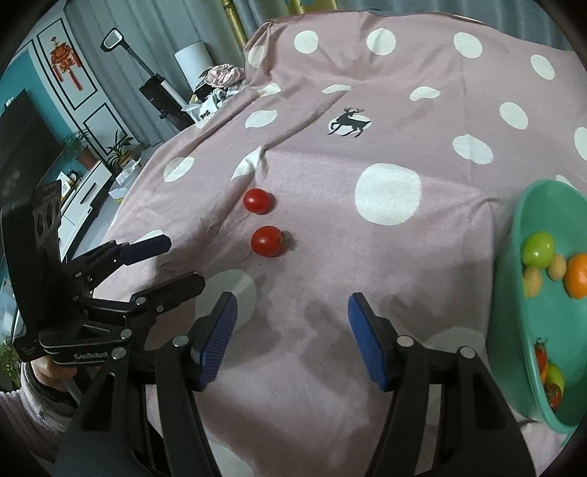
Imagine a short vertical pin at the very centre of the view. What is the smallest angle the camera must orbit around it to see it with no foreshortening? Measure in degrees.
53°
